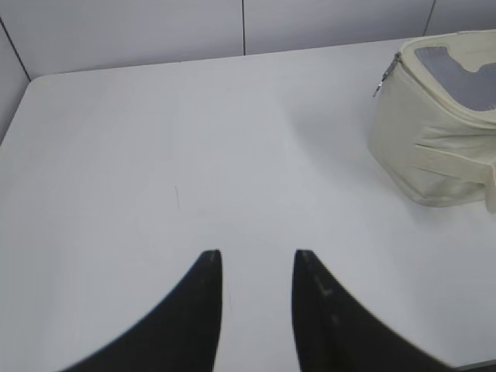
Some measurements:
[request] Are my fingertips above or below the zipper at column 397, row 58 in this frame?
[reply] below
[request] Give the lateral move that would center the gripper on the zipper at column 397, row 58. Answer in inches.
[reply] right by 6 inches
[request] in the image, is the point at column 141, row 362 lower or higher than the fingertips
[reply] lower
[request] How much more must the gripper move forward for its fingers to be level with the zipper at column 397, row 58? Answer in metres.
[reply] 0.34 metres
